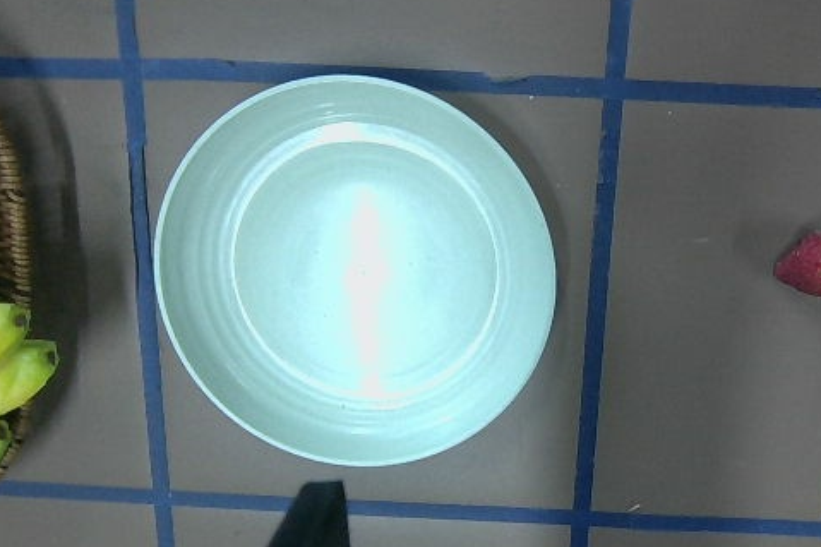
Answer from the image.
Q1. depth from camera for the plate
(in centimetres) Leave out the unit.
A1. 41.1

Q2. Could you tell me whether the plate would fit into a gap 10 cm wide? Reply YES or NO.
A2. NO

